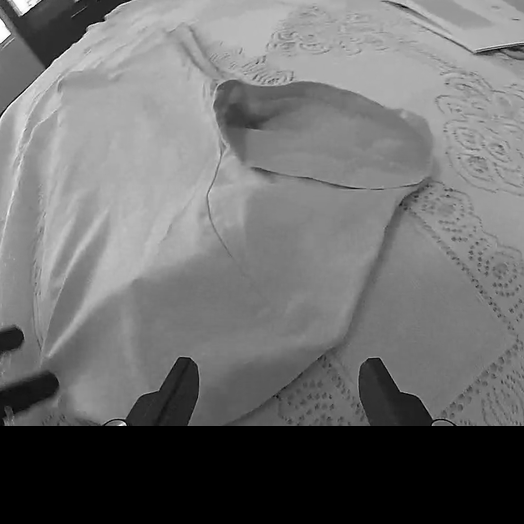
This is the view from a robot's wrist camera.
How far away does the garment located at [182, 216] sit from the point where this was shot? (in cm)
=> Estimated at 21.1 cm.
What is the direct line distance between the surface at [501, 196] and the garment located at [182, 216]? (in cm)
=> Looks like 22.7 cm.
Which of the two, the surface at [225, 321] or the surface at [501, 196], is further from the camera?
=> The surface at [501, 196] lies farther out.
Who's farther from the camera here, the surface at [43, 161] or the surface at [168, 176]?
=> The surface at [43, 161] lies farther out.
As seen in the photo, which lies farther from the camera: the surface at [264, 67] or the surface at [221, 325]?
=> Looks like the surface at [264, 67].
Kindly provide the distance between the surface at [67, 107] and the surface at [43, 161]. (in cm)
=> Looks like 11.5 cm.
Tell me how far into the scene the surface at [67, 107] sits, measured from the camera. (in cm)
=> I'd estimate 40.8 cm.
